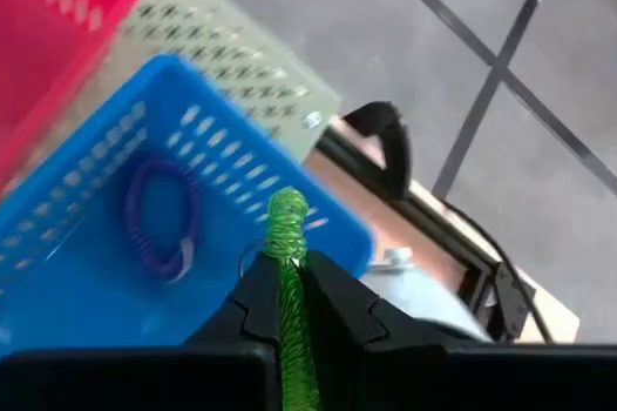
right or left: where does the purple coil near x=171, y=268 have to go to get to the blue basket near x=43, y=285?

left

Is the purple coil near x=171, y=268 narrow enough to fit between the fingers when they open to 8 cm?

yes

